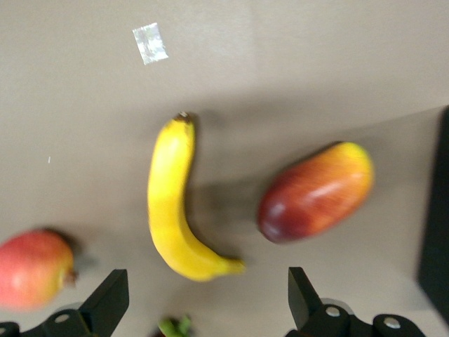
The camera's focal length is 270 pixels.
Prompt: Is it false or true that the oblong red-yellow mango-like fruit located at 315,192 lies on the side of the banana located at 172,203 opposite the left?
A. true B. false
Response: A. true

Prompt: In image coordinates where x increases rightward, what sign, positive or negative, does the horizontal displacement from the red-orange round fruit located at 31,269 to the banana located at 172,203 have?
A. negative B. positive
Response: B. positive

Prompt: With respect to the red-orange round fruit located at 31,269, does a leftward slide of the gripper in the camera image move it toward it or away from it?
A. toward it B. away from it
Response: A. toward it

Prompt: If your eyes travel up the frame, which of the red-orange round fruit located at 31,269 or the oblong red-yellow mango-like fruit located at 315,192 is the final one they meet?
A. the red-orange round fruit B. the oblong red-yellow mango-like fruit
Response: B. the oblong red-yellow mango-like fruit

